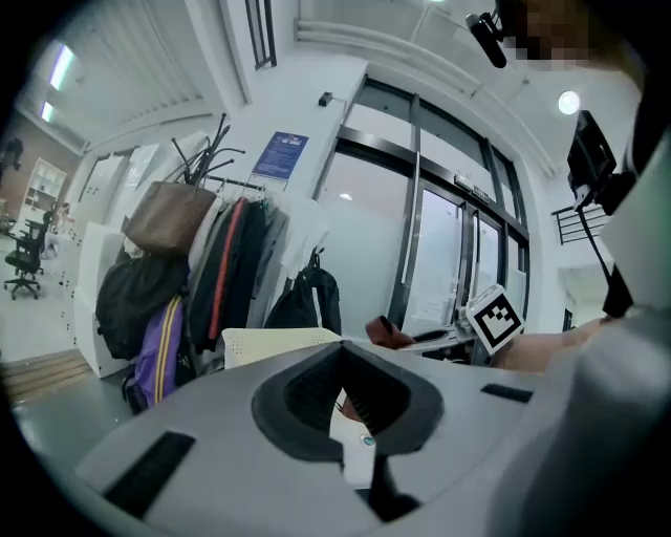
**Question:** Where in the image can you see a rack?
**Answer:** 199,278

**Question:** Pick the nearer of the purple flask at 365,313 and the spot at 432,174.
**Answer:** I can't answer that: there isn't a purple flask in the photo.

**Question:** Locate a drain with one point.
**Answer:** I can't see the drain here.

